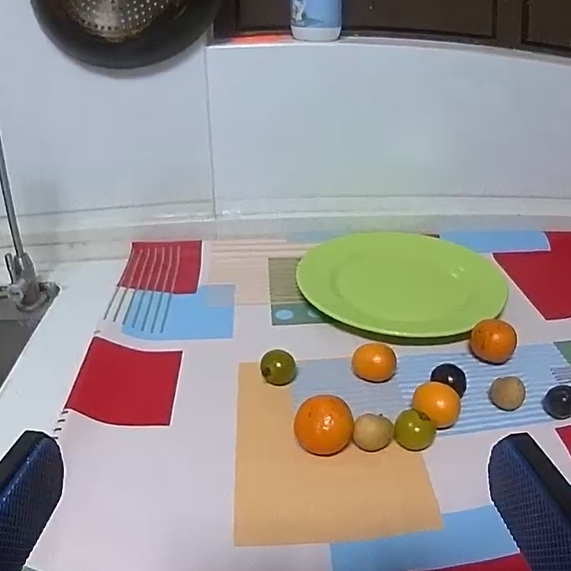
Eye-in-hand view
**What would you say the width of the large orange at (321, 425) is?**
roughly 39mm

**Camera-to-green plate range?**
roughly 543mm

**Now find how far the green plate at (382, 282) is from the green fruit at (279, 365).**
roughly 193mm

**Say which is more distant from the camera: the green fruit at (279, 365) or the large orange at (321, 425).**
the green fruit

